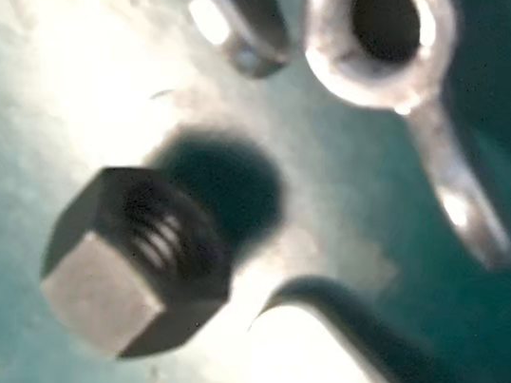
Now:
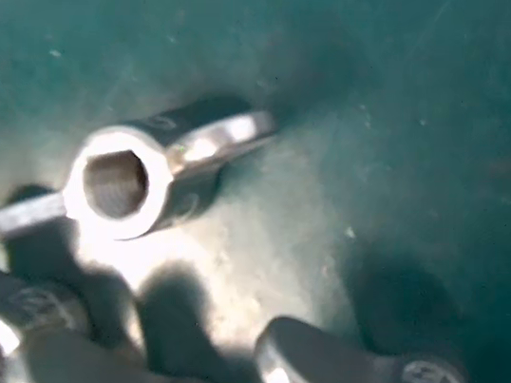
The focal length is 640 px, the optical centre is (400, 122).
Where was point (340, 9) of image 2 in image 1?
out of view
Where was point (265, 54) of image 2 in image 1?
out of view
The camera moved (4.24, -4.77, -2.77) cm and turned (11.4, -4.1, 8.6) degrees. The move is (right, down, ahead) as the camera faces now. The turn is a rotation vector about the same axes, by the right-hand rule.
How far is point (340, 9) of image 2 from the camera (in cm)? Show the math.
In image 1: out of view, so can't triangulate
Estimated depth ≈ 11.2 cm
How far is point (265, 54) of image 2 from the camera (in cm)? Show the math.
In image 1: out of view, so can't triangulate
Estimated depth ≈ 11.4 cm
